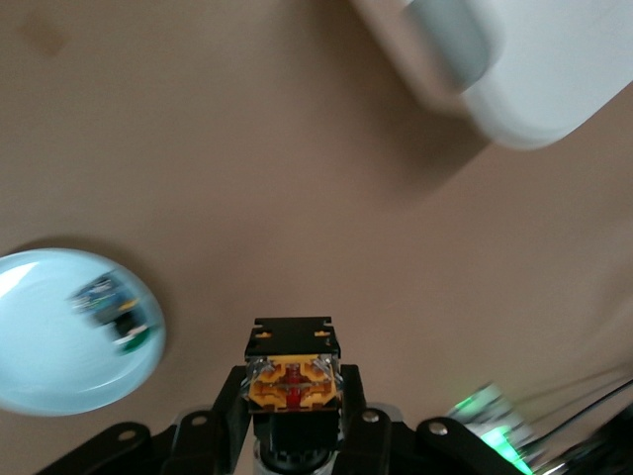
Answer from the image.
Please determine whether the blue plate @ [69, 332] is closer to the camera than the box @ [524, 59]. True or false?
false
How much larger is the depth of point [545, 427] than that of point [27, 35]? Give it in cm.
29.5 cm
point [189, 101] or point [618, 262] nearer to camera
point [189, 101]
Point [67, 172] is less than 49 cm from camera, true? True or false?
true
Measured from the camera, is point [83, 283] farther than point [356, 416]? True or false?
true
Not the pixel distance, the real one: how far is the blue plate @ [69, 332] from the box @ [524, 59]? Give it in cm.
47.2 cm
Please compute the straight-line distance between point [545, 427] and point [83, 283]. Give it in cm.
68.9 cm
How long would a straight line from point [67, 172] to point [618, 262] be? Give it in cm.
67.9 cm
